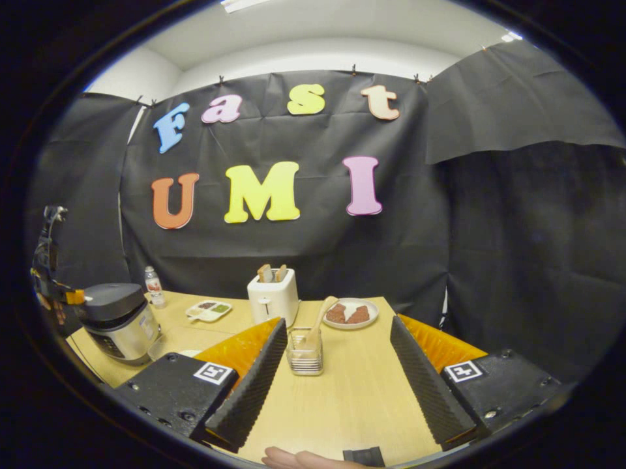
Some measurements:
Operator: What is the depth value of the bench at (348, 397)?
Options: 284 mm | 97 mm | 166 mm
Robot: 284 mm
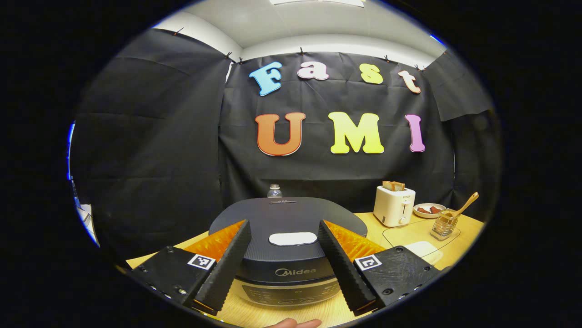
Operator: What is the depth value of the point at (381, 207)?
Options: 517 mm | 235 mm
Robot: 517 mm
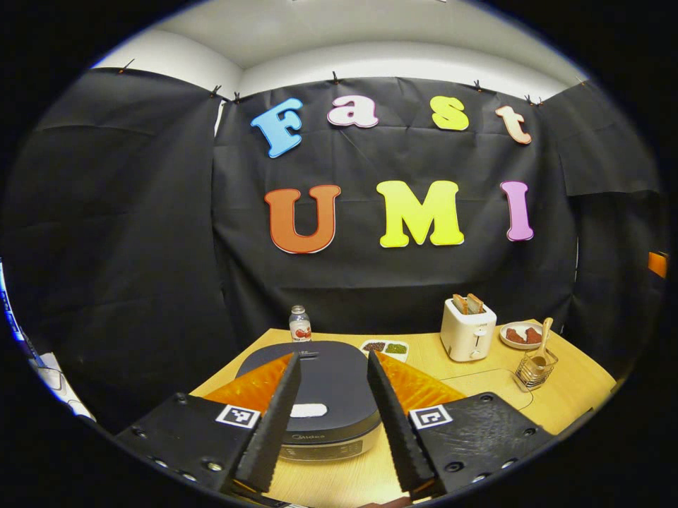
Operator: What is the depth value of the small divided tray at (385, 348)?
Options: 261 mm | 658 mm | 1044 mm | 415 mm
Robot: 658 mm
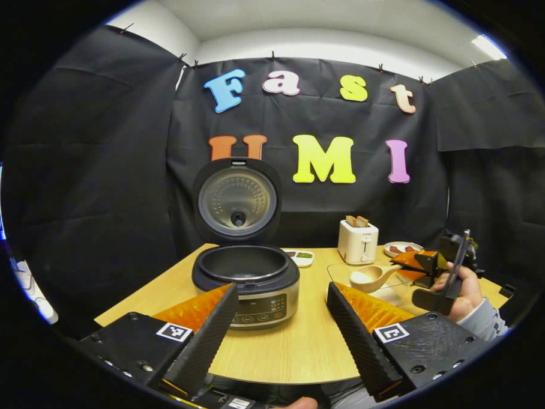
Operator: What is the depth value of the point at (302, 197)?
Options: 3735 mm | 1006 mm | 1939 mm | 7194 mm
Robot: 1006 mm
